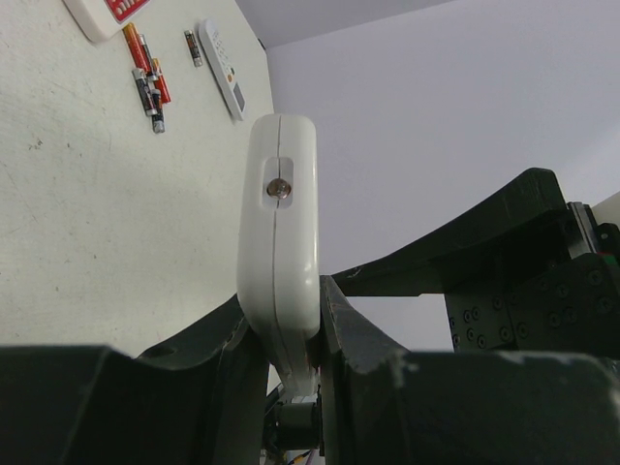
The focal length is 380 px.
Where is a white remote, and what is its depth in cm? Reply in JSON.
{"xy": [282, 223], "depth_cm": 8.4}
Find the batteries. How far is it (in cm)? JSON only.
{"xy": [145, 94], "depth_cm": 35.7}
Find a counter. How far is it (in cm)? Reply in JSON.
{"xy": [78, 214], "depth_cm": 26.2}
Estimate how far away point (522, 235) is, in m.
0.160
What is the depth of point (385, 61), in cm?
86.6
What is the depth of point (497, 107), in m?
0.801
